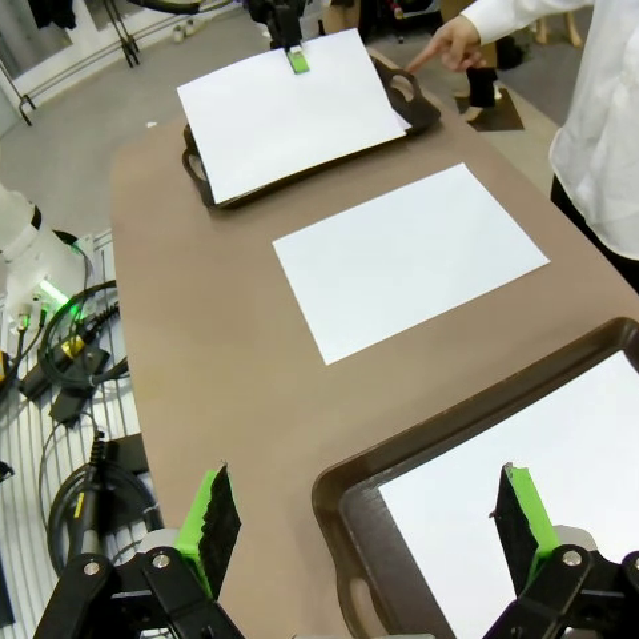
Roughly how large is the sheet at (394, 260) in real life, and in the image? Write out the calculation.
True size: about 29.5 cm
Endpoints: (298, 304), (505, 211)
Size in pixels = sqrt((505 - 298)^2 + (304 - 211)^2) = 227 px
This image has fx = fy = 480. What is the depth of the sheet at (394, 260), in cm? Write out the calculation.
Depth = focal length * true size / size in pixels = 480 * 29.5 / 227 = 62.4 cm
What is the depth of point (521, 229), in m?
0.587
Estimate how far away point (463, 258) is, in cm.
57.4
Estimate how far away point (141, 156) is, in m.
0.821
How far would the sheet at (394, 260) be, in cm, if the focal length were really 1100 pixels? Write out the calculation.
Depth = focal length * true size / size in pixels = 1100 * 29.5 / 227 = 143.0 cm
